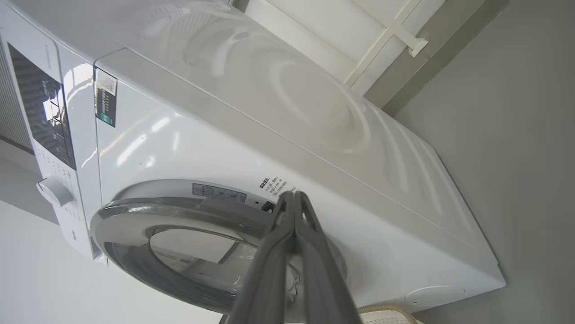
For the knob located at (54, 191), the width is 2.0 in.
